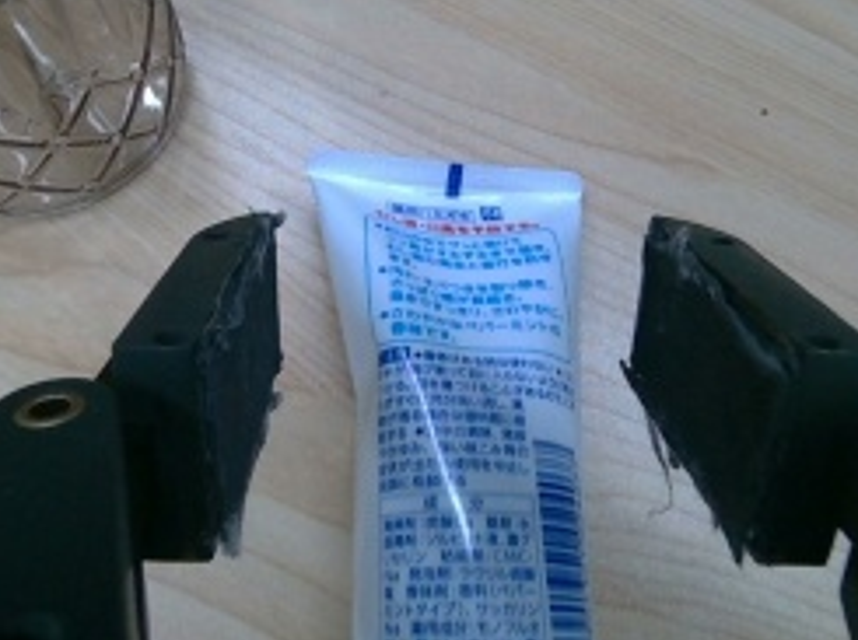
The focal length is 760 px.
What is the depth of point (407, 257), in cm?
14.8
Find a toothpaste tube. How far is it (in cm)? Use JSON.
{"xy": [446, 236], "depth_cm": 15.7}
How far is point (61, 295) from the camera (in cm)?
16.7
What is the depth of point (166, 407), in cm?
7.3
